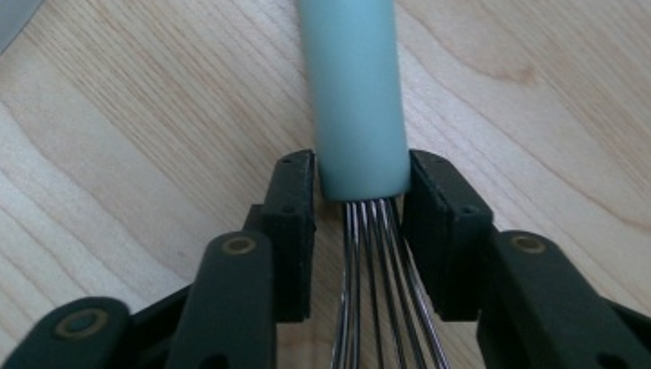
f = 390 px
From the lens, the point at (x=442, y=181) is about 8.1 cm away.
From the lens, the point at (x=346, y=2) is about 7.8 cm away.
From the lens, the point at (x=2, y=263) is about 11.4 cm away.
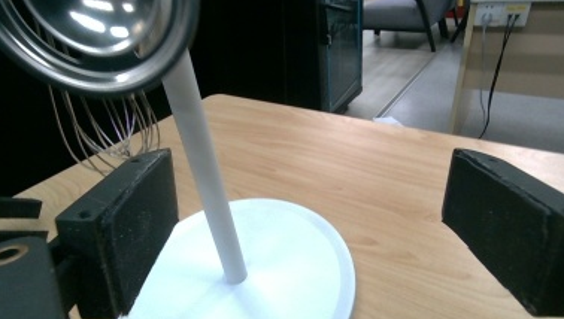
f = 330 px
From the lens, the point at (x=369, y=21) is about 286.3 cm away.
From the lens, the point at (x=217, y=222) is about 24.8 cm away.
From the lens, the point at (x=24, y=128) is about 99.8 cm away.
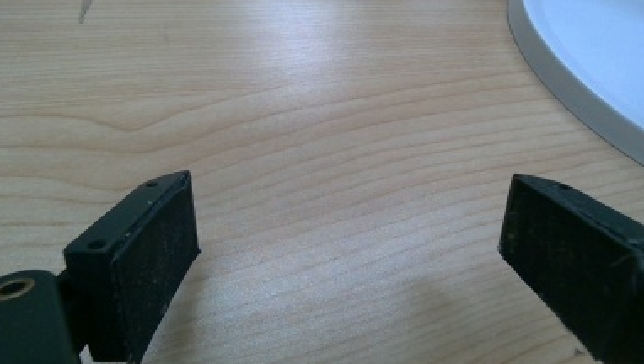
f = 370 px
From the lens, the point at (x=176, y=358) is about 9.1 cm away.
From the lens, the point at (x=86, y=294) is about 6.3 cm away.
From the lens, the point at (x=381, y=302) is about 10.6 cm away.
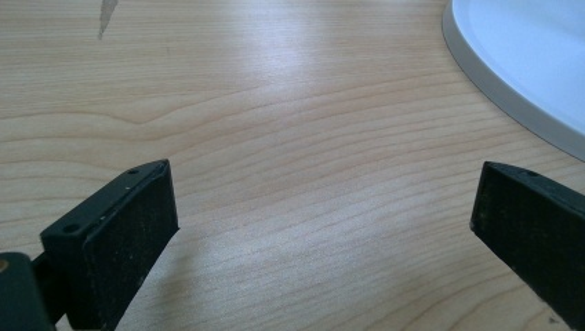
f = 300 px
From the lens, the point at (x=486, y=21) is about 19.5 cm away.
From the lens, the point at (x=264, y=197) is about 11.9 cm away.
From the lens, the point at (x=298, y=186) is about 12.3 cm away.
